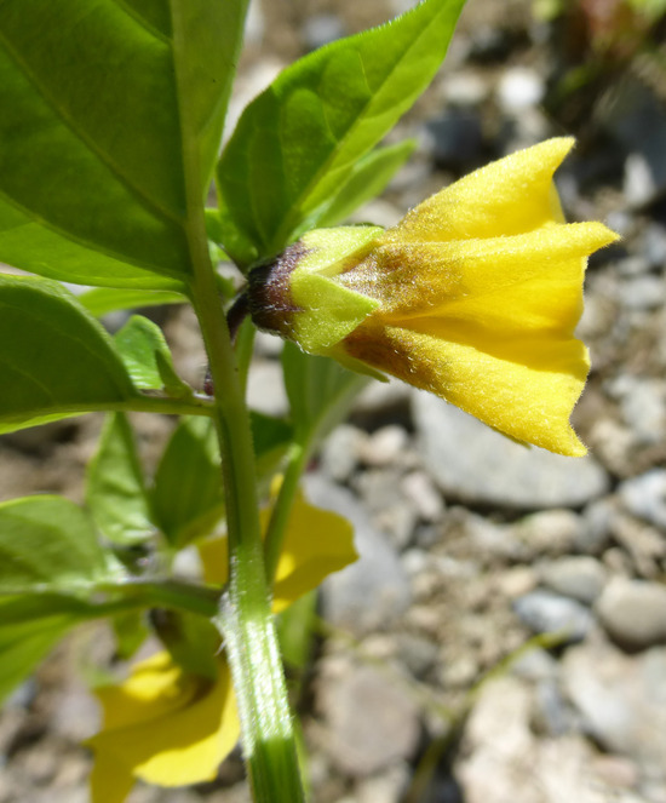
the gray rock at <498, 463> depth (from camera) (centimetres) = 19.4
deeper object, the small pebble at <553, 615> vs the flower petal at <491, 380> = small pebble
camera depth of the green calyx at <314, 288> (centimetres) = 6.1
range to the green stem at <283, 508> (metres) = 0.073
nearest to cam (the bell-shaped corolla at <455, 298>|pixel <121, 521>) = bell-shaped corolla at <455, 298>
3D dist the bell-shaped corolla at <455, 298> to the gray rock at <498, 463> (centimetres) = 13.7
